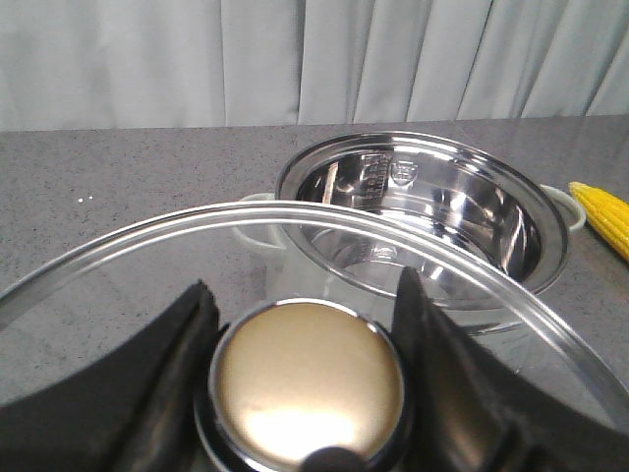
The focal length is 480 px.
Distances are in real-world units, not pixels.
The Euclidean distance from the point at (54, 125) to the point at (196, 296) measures 702 mm.
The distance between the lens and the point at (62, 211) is 560 mm.
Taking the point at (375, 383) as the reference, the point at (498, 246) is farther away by 349 mm.
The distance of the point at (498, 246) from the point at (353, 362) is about 381 mm.
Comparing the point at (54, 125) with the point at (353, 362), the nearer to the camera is the point at (353, 362).
